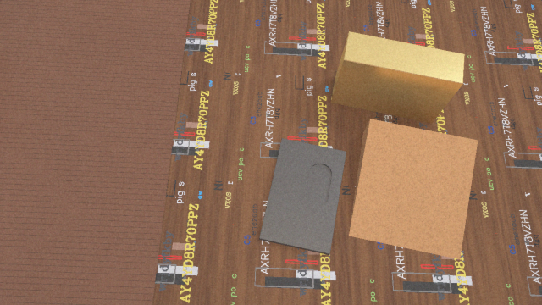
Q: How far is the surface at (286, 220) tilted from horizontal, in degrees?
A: About 0 deg.
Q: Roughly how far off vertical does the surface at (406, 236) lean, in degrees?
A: About 75 deg.
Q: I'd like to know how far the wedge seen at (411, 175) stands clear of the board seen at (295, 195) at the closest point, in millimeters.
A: About 22 millimetres.
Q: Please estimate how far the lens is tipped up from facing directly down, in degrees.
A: About 23 deg.
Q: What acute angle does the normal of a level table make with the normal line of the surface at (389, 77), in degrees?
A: About 90 deg.
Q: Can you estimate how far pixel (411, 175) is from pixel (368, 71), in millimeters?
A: About 159 millimetres.
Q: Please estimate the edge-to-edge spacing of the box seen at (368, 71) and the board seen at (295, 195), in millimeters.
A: About 81 millimetres.
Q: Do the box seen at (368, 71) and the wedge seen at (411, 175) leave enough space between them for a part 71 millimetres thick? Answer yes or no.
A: No.
